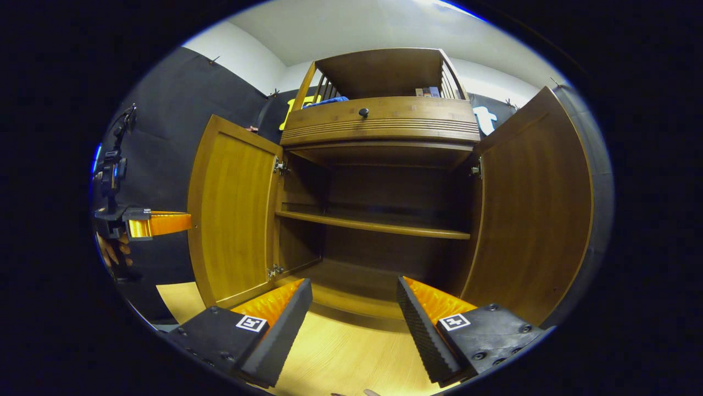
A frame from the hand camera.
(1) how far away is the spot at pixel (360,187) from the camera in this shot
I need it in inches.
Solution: 30 inches
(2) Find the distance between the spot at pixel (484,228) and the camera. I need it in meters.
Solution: 0.28 meters
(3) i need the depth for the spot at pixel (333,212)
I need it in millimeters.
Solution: 801 millimeters
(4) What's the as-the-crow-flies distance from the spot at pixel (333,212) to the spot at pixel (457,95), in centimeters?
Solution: 77 centimeters
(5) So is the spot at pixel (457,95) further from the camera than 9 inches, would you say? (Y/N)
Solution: Y
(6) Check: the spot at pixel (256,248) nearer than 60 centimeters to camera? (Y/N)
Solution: Y
